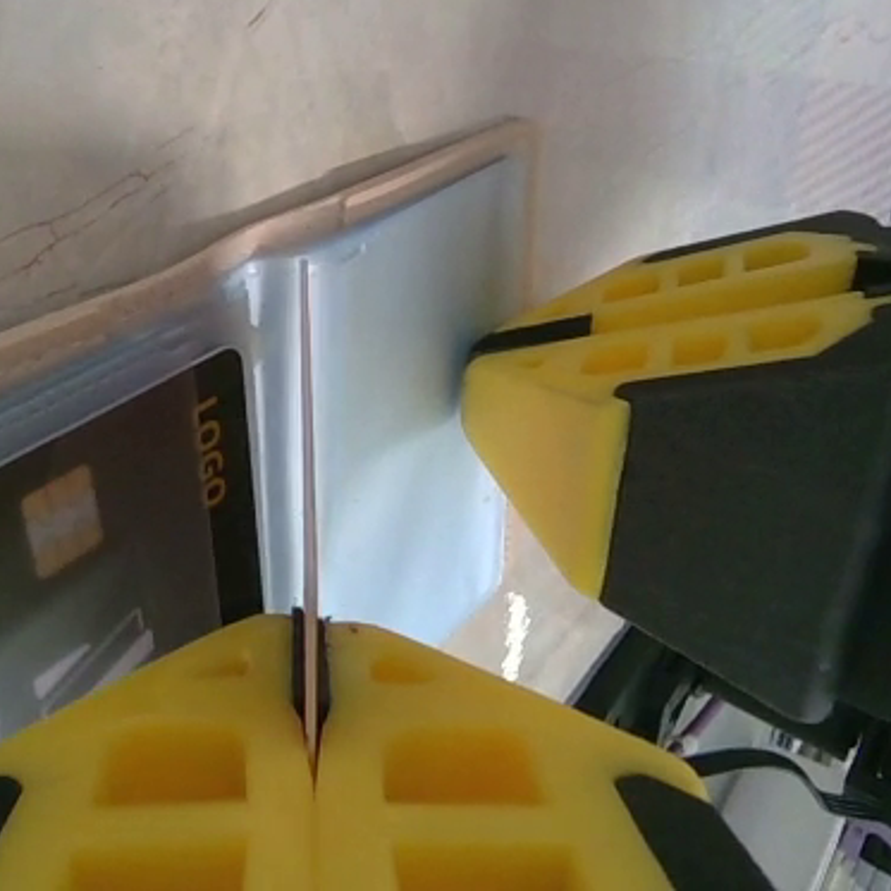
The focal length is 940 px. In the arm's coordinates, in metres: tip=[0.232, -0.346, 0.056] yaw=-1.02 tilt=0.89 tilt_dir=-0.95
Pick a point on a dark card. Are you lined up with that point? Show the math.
Dark card: pixel (13, 569)
Going straight down, the gripper lands at: (126, 563)
Gap right in the picture ≈ -0.014 m
Gap up in the picture ≈ 0.008 m
Picture right, in the arm's axes = (cos(yaw), sin(yaw)) = (cos(-1.02), sin(-1.02)) = (0.523, -0.852)
Picture up, in the arm's axes = (-sin(yaw), cos(yaw)) = (0.852, 0.523)
Move = gap right × picture right + gap up × picture up = -0.014 × (0.523, -0.852) + 0.008 × (0.852, 0.523) = (-0.001, 0.016) m
New position = tip + move = (0.232, -0.346) + (-0.001, 0.016) = (0.231, -0.330) m
Distance to move = √((-0.001)² + 0.016²) = 0.016 m
Lined up (within 0.02 m)? 0.016 < 0.02, so yes
